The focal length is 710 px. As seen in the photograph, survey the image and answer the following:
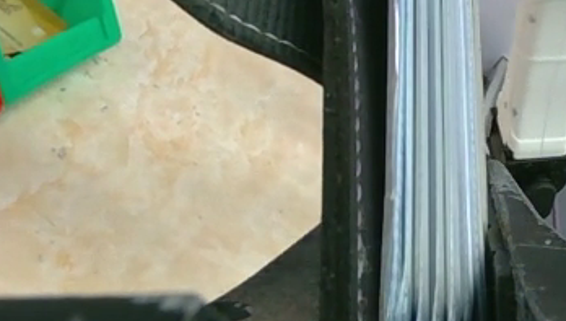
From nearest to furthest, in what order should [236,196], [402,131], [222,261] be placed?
[402,131], [222,261], [236,196]

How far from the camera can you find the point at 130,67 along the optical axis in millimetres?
650

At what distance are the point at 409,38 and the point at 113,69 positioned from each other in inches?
22.33

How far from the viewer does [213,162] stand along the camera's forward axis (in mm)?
627

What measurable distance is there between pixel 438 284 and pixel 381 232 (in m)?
0.010

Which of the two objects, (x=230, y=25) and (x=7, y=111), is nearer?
(x=230, y=25)

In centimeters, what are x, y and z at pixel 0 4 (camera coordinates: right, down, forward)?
(-22.3, -12.8, 61.4)

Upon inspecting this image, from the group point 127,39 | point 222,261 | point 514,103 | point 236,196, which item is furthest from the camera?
point 127,39

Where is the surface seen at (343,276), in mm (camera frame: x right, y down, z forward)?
(8, 14, 89)

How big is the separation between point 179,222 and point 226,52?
204 mm

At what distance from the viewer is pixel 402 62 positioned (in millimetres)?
100

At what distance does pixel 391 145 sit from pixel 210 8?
3.2cm

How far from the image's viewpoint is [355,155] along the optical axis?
9.4 centimetres

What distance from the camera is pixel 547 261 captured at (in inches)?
3.55

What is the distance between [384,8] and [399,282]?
44 mm

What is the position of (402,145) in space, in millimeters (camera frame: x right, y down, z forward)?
(17, -2, 96)

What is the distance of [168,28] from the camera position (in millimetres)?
698

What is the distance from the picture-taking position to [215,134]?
0.646 meters

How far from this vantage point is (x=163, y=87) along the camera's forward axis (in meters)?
0.651

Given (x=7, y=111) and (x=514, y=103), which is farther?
(x=7, y=111)

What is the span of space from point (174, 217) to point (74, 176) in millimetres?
78

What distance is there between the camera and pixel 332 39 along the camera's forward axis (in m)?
0.100

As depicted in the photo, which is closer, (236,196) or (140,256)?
(140,256)
